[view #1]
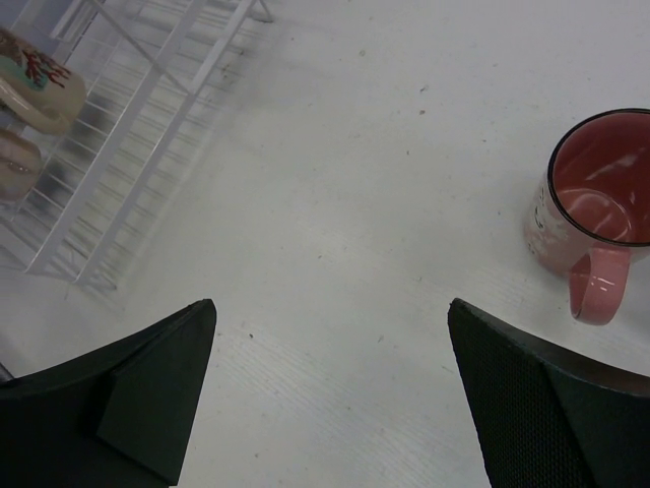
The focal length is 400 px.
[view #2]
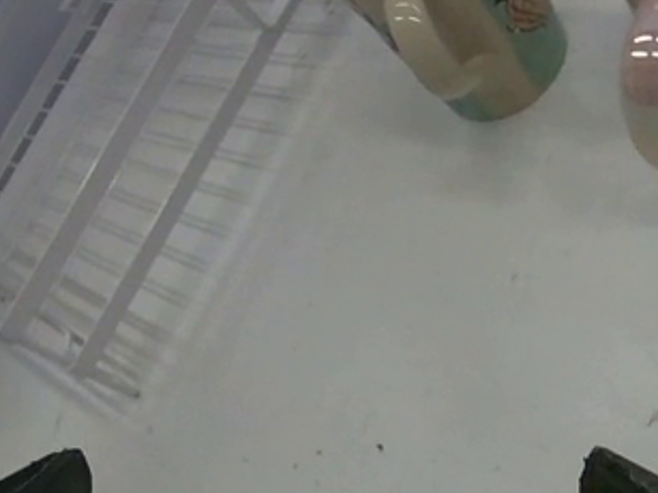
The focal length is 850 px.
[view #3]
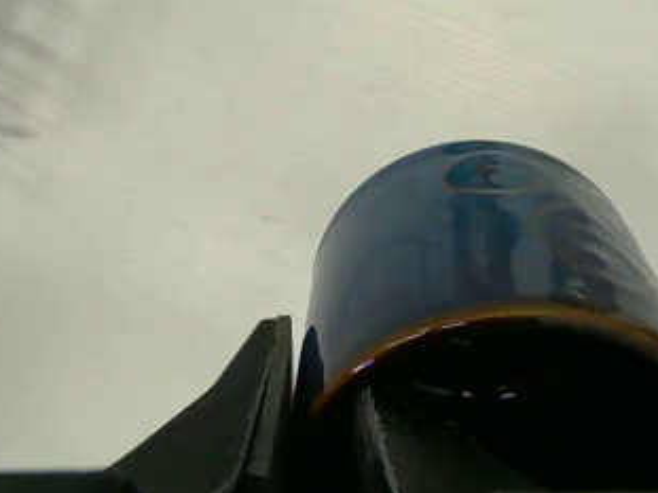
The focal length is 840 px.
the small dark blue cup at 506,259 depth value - 0.11 metres
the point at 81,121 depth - 0.42 metres
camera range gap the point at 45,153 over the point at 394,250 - 0.31 metres
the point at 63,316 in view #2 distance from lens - 0.62 metres
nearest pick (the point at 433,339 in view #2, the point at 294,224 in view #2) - the point at 433,339 in view #2
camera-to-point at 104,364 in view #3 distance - 0.40 metres
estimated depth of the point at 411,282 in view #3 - 0.11 metres
